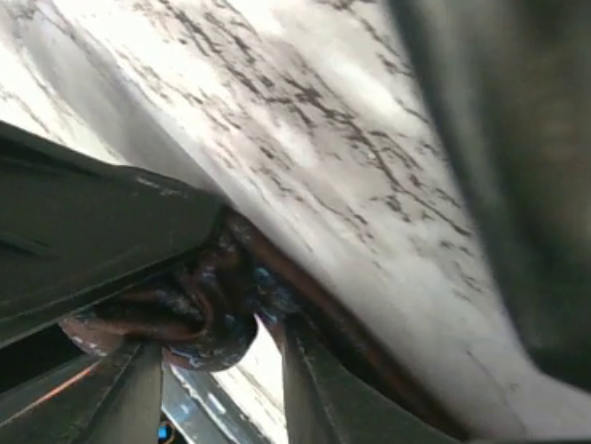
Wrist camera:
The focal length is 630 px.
Roughly how far is pixel (183, 169) from pixel (265, 104) in the actual scene? A rough figure will do. Tell me briefly. About 56 mm, straight-line.
Is pixel (266, 225) in excess of 230 mm from the lens? Answer yes or no. no
Tell me the distance from the viewpoint to pixel (236, 159). A rough figure will do. Tell me briefly. Somewhere near 122 mm.
Could you estimate how much farther pixel (321, 334) is from the camera than pixel (321, 263)? A rough figure will do. Answer in a sentence. Depth difference is 21 mm.
